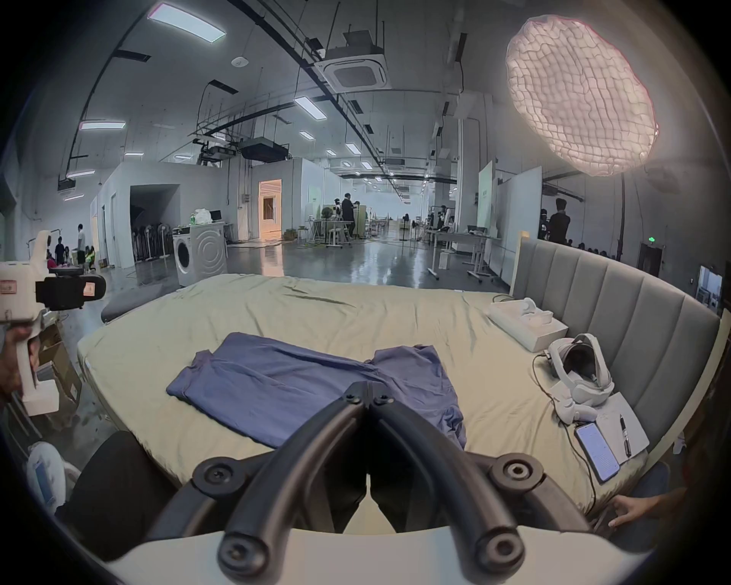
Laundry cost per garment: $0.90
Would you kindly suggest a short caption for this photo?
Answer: A gripper reaches over a garment laid out on a bed in a spacious workshop.
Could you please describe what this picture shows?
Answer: A fisheye view over a black gripper shows a folded piece of blue-grey clothing on a bed with a pale yellow-green sheet, with a headset and a phone near the padded headboard and a large, industrial-style room beyond.
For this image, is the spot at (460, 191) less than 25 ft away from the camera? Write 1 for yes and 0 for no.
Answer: 1
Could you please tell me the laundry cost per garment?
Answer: $0.90 per garment
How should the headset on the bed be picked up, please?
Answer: Lift it gently by its frame or strap, keeping clear of the lenses and not tugging on any cable.
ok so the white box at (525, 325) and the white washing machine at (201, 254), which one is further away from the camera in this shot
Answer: the white washing machine
